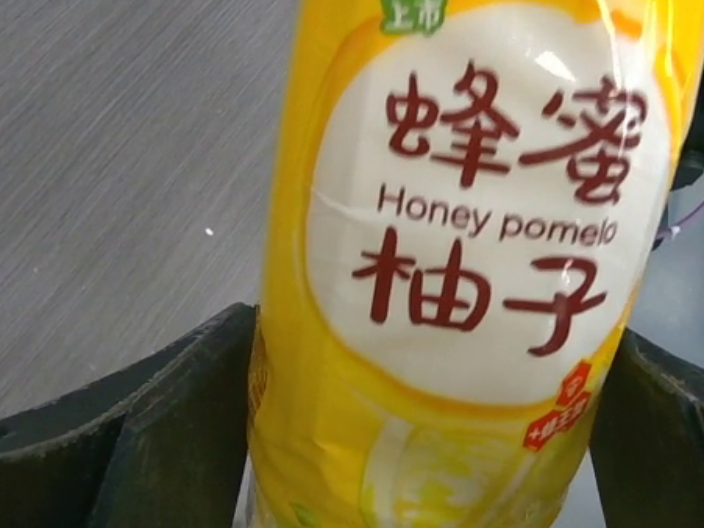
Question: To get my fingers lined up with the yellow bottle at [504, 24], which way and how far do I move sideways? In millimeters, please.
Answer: 13 millimeters to the right.

